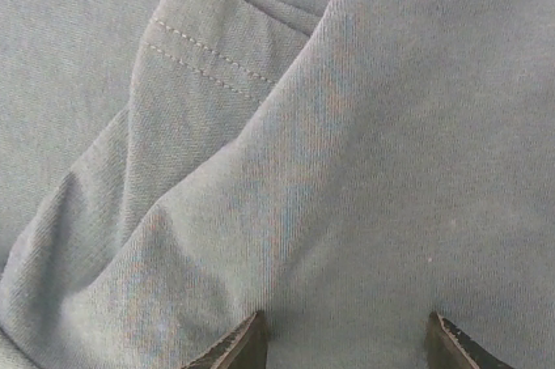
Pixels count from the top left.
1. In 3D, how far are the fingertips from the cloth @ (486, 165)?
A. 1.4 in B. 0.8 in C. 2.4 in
C.
